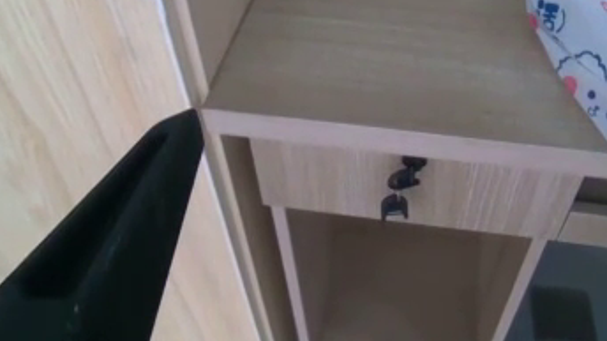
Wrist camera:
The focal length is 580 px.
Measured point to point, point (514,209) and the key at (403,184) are 11.0 cm apart.
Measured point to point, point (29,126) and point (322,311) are 51.7 cm apart.
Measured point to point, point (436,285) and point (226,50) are 59.2 cm apart.
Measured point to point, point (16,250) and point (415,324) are 55.7 cm apart.
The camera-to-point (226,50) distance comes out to 50.1 cm.
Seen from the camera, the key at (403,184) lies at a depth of 47.0 cm.
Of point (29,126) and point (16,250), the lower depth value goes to point (29,126).
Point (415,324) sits 90.0 cm from the camera.
